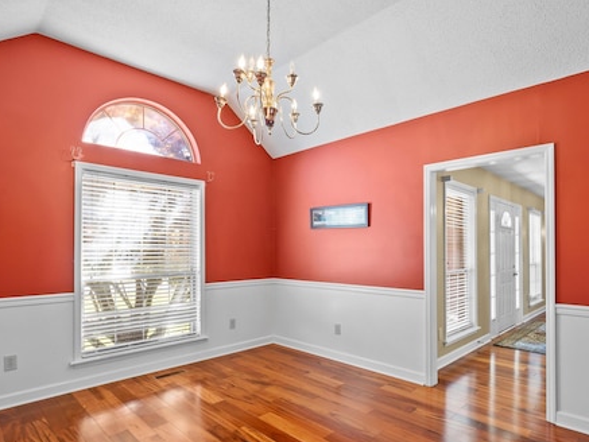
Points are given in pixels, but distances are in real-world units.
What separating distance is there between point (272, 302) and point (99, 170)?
2.64 metres

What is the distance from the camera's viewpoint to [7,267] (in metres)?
3.07

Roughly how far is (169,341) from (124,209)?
149cm

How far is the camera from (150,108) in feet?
13.4

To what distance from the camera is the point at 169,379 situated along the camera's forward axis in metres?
3.55

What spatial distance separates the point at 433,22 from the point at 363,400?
3.08 metres

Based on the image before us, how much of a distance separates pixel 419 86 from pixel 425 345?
2.42 metres

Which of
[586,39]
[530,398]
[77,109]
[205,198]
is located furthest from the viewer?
[205,198]

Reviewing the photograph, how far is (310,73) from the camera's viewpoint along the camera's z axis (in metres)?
3.67

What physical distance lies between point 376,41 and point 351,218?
180 cm

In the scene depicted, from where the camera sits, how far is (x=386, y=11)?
2.83 m

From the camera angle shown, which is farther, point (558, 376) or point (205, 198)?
point (205, 198)

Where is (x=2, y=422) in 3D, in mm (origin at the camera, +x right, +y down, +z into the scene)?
(-2198, 1528, 2714)

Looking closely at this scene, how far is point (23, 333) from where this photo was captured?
3.09 meters

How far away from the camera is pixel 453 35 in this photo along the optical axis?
2.79 meters

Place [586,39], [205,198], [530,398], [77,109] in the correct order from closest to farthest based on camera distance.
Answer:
[586,39], [530,398], [77,109], [205,198]

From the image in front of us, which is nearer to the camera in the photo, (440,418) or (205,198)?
(440,418)

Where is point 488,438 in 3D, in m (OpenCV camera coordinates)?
(1.33, 1.49, 2.32)

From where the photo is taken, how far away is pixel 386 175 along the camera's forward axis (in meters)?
3.83

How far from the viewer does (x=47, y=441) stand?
7.98ft

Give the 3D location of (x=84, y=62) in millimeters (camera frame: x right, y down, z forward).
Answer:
(-1976, -1481, 3594)

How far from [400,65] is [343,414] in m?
2.97
